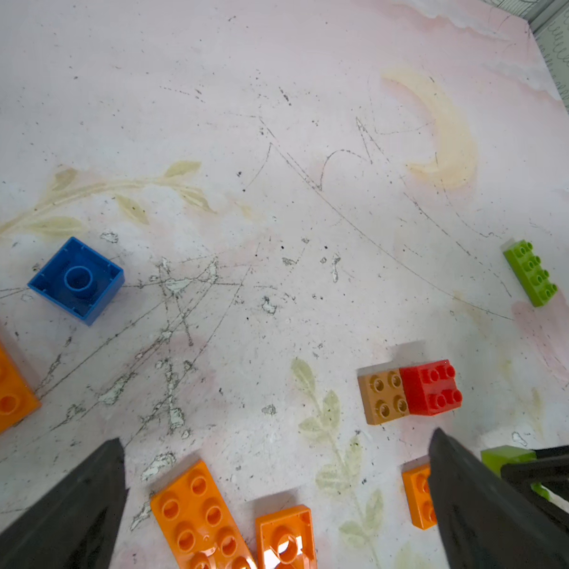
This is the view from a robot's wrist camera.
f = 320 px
**Question:** Which side should I shove the blue square at [77, 281] from, right or left, so it slides out of the frame across the more distant side edge?
**Answer:** left

**Question:** If the gripper sweeps from the far right of the camera view to the far left, does it pass the blue square at [77, 281] before or after passing its current position?
**Answer:** after

